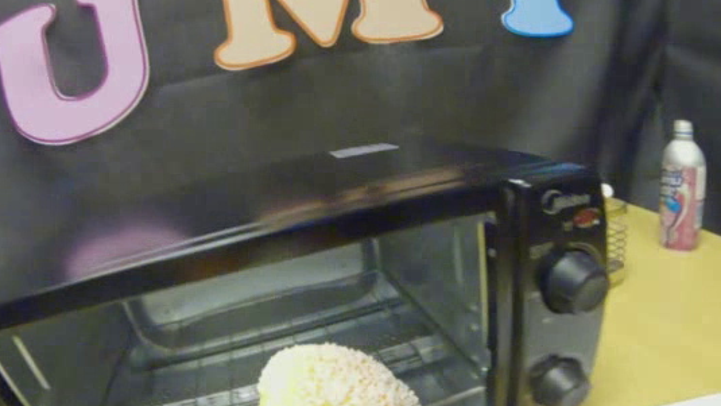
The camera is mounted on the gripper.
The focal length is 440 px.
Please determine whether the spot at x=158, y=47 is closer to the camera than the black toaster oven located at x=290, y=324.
No.
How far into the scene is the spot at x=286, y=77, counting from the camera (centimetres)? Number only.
63.8
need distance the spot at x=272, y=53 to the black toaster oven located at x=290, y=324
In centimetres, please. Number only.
47.1
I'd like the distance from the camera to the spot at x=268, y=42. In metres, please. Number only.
0.619
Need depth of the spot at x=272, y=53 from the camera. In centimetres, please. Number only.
62.4
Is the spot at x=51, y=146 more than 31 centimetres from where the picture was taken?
Yes.
